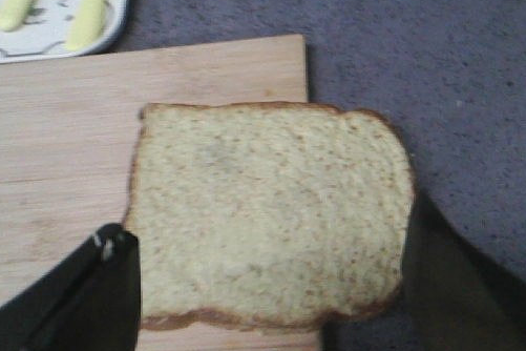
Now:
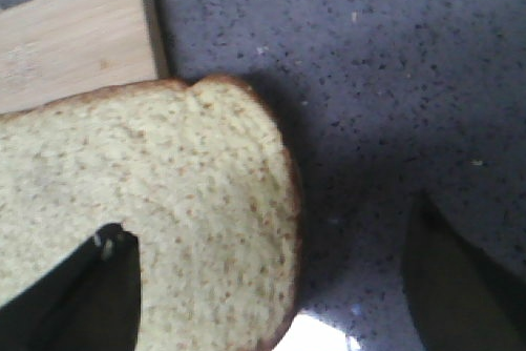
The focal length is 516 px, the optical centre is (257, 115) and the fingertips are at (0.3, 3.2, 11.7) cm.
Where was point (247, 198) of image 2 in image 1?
[376, 196]
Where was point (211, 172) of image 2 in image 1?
[351, 173]
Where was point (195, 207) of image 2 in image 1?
[336, 194]
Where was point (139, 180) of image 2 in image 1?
[294, 167]
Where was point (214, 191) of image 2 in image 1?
[352, 186]
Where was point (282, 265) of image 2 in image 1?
[398, 249]
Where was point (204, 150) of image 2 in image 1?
[347, 157]
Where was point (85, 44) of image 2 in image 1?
[256, 77]
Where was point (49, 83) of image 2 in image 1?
[223, 97]
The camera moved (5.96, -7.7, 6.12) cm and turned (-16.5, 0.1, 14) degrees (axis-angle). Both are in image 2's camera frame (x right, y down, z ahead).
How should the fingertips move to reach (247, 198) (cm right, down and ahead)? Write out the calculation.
In image 1: (376, 196)
Lens distortion: small
Corrected for the turn = (376, 196) rotated by (16.5, -0.1, -14) degrees = (373, 16)
Disparity in y = 16 − 198 = -182 px
Pixels from centre = 16 − 115 = -99 px
Depth = (focal length × move down − pixels from centre × move ahead) ÷ disparity = (516 × (-7.7) − (-99) × 6.12) ÷ (-182) = (-3973.2 − (-605.88)) ÷ (-182) = -3367.32 ÷ (-182) = 18.5 cm
Right of the camera = (x − centre x) × depth ÷ focal length = (247 − 257) × 18.5 ÷ 516 = -0.4 cm
Down from the camera = (y − centre y) × depth ÷ focal length = (198 − 115) × 18.5 ÷ 516 = 3.0 cm
Offset = (right, down, depth) − fingertips = (-0.4, 3.0, 18.5) − (0.3, 3.2, 11.7) = (-0.7, -0.2, 6.8) cm
If I closed now, would that point be between the fingertips? no
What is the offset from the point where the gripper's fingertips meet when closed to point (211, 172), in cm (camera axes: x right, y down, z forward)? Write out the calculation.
In image 1: (351, 173)
Lens distortion: small
Corrected for the turn = (351, 173) rotated by (16.5, -0.1, -14) degrees = (345, 0)
Disparity in y = 0 − 172 = -172 px
Pixels from centre = 0 − 115 = -115 px
Depth = (focal length × move down − pixels from centre × move ahead) ÷ disparity = (516 × (-7.7) − (-115) × 6.12) ÷ (-172) = (-3973.2 − (-703.8)) ÷ (-172) = -3269.4 ÷ (-172) = 19.0 cm
Right of the camera = (x − centre x) × depth ÷ focal length = (211 − 257) × 19.0 ÷ 516 = -1.7 cm
Down from the camera = (y − centre y) × depth ÷ focal length = (172 − 115) × 19.0 ÷ 516 = 2.1 cm
Offset = (right, down, depth) − fingertips = (-1.7, 2.1, 19.0) − (0.3, 3.2, 11.7) = (-2.0, -1.1, 7.3) cm
If I closed now, would that point be between the fingertips? no
